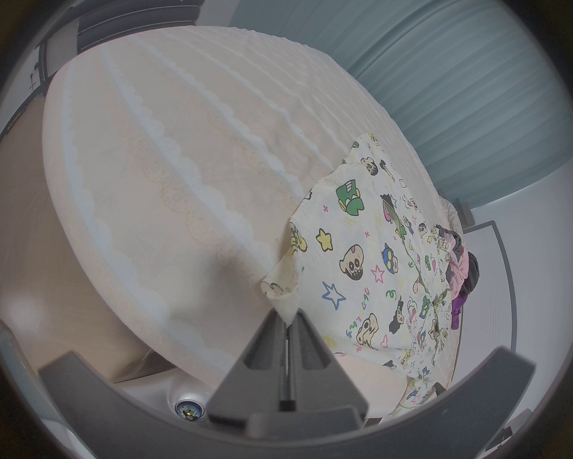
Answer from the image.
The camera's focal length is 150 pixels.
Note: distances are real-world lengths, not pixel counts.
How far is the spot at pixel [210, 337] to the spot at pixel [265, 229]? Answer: 0.085 m
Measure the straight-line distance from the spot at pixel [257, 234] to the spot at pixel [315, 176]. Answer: 0.103 m
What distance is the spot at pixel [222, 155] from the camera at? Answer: 0.120 m
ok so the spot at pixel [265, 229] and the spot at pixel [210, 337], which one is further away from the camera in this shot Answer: the spot at pixel [265, 229]
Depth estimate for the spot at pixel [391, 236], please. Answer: 0.212 m
